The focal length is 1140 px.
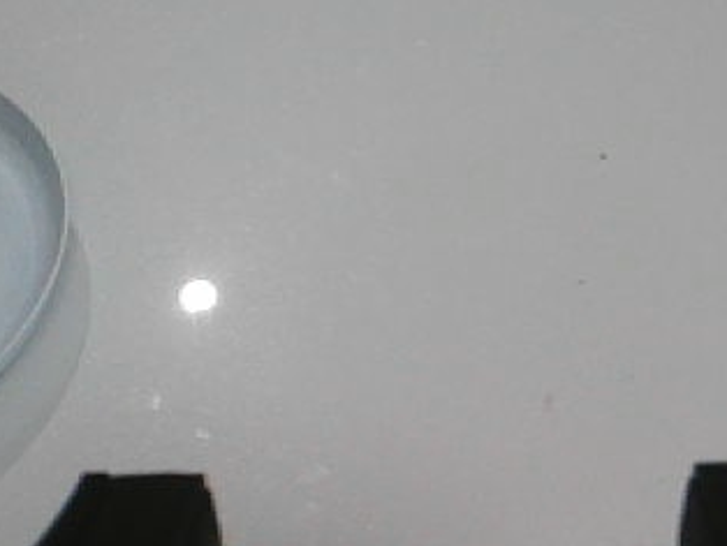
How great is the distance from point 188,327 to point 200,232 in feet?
0.14

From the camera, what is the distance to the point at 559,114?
0.48m

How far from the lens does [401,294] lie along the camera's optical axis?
16.91 inches

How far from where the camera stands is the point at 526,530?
37.9 cm

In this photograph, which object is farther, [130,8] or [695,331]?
[130,8]

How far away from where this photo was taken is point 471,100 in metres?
0.48

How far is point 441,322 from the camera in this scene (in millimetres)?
423

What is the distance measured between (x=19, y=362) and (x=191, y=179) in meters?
0.10

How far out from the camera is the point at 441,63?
1.628ft

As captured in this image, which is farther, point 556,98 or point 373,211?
point 556,98

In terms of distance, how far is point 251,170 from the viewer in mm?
463

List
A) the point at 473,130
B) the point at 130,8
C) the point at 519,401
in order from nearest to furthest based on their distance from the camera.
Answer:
the point at 519,401, the point at 473,130, the point at 130,8

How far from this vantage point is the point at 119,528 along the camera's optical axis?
0.10m

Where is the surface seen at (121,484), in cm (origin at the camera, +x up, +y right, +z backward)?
(-2.0, -2.3, -10.9)

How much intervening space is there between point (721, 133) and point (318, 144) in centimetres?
17.0

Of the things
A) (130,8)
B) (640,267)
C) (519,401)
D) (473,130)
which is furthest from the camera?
(130,8)

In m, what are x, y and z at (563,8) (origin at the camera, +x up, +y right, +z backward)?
(0.122, 0.092, -0.516)

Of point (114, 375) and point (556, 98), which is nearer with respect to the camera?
point (114, 375)

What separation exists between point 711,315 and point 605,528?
0.10m

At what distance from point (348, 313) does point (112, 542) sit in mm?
326

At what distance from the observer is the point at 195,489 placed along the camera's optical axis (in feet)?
0.35

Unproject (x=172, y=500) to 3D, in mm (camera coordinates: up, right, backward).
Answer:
(-21, -17, -106)

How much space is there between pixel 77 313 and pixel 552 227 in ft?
0.60
